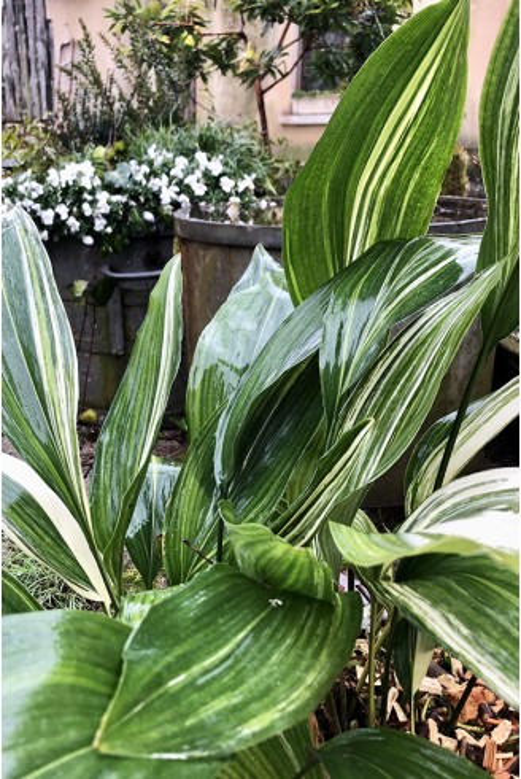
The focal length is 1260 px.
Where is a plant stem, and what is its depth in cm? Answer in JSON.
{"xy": [459, 417], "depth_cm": 124.9}
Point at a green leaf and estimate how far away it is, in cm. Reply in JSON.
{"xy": [135, 417], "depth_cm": 133.5}
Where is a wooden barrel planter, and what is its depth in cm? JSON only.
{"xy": [229, 264], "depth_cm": 237.7}
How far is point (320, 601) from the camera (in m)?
1.109
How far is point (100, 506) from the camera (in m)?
1.334
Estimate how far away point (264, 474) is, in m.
1.261
